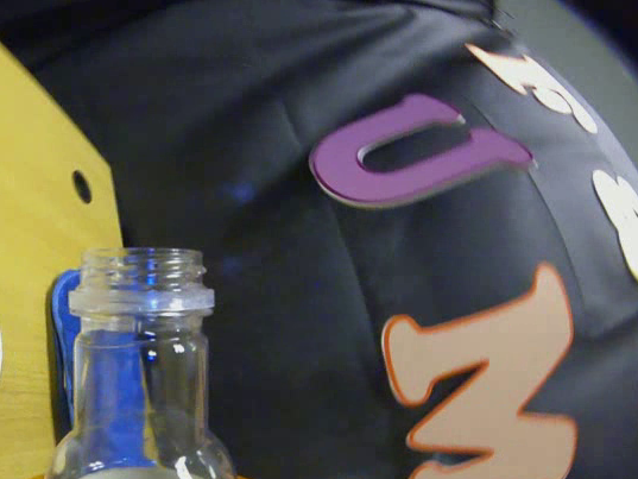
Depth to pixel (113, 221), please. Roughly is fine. 61 centimetres
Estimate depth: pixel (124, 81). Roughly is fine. 65 centimetres
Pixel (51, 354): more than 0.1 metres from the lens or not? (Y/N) Y
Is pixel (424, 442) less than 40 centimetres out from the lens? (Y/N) N
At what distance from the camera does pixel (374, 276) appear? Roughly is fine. 60 centimetres
